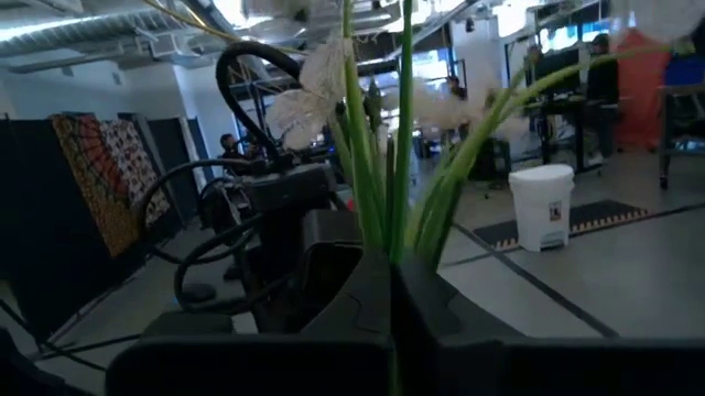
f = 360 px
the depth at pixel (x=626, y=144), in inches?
Approximately 184.3in.
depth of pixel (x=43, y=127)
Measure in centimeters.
Approximately 294.4cm.
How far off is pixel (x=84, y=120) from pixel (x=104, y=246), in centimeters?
Approximately 125.6cm.
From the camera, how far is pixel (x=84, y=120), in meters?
Approximately 3.476m.
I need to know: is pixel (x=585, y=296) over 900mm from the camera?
Yes.
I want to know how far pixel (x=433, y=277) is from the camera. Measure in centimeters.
Approximately 8.2cm.
